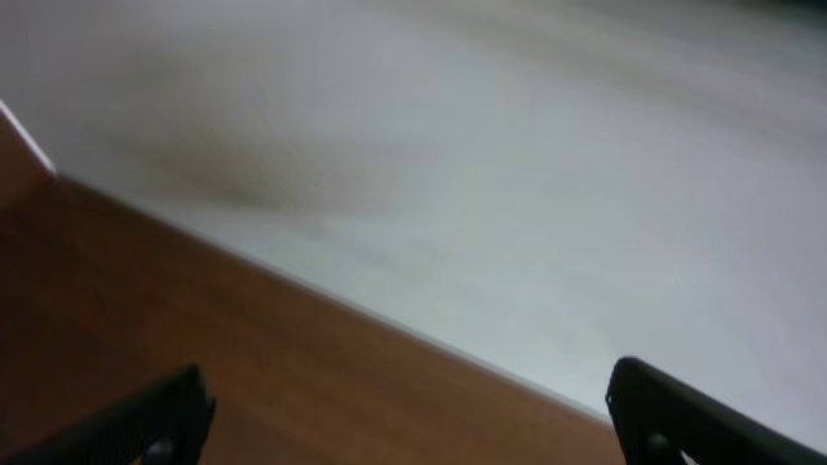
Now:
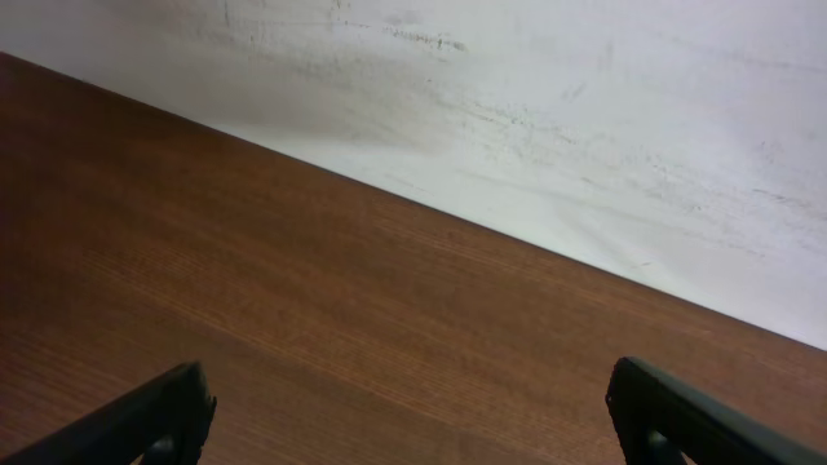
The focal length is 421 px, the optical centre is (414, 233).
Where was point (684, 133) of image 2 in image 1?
[569, 319]
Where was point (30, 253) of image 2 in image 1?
[139, 358]
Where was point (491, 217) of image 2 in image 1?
[466, 355]
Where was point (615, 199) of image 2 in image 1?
[542, 350]
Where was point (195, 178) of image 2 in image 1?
[261, 312]
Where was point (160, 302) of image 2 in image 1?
[228, 401]
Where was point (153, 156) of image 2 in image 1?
[233, 293]
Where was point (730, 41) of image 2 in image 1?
[577, 283]
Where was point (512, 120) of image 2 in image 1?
[479, 301]
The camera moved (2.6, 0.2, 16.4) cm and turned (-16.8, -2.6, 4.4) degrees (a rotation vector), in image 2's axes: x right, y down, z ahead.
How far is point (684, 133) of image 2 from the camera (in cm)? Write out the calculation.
Match in image 1: (569, 319)
Lens distortion: small
Without the rotation = (569, 319) rotated by (16.8, 2.6, -4.4) degrees = (591, 182)
Shift in x = 591 - 684 = -93 px
Pixels from centre = 591 - 414 = 177 px
Depth = (focal length * move right - pixels from centre * move ahead) / shift = (421 * 2.6 - 177 * 16.4) / (-93) = (1094.6 - 2902.8) / (-93) = -1808.2 / (-93) = 19.4 cm
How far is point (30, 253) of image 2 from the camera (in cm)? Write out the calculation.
Match in image 1: (139, 358)
Lens distortion: small
Without the rotation = (139, 358) rotated by (16.8, 2.6, -4.4) degrees = (183, 248)
Shift in x = 183 - 30 = 153 px
Pixels from centre = 183 - 414 = -231 px
Depth = (focal length * move right - pixels from centre * move ahead) / shift = (421 * 2.6 - (-231) * 16.4) / 153 = (1094.6 - (-3788.4)) / 153 = 4883 / 153 = 31.9 cm
